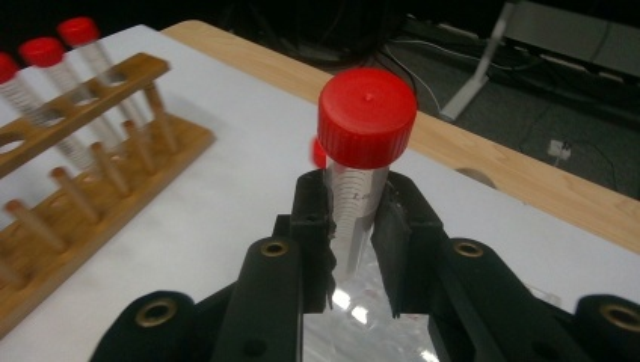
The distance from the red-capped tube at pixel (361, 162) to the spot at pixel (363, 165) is 0.1 cm.
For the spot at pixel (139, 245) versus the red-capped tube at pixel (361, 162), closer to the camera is the red-capped tube at pixel (361, 162).
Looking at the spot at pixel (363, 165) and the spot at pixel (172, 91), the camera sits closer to the spot at pixel (363, 165).
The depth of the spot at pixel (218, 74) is 43.9 cm.
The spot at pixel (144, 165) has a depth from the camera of 28.8 cm.
